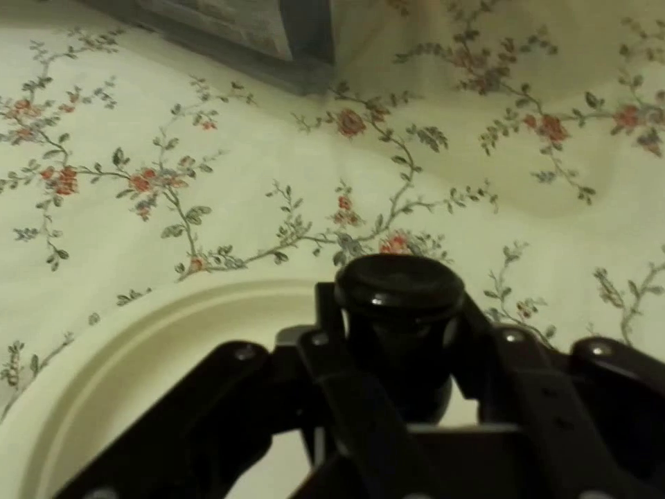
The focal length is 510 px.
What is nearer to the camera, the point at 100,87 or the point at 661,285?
the point at 661,285

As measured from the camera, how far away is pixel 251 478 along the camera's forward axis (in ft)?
0.77

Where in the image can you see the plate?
(60, 408)

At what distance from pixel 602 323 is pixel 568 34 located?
236 millimetres

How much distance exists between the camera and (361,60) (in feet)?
1.29

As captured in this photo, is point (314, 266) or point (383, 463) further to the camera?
point (314, 266)

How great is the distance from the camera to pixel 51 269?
286mm

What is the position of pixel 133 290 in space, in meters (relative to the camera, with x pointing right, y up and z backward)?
(-0.113, -0.023, -0.281)

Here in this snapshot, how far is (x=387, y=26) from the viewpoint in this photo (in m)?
0.41

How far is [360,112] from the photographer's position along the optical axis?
1.198ft

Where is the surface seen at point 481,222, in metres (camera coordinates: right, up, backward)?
(0.090, 0.017, -0.317)

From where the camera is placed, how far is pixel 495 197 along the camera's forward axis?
326 millimetres

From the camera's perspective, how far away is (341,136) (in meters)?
0.35

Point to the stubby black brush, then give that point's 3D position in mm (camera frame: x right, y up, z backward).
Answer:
[399,284], at (18, -10, -143)

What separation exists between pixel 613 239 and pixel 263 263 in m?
0.21

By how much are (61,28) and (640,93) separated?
0.44 meters

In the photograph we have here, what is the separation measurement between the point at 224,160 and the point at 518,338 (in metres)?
0.25

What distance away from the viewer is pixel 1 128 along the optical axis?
339mm

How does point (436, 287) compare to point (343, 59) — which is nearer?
point (436, 287)
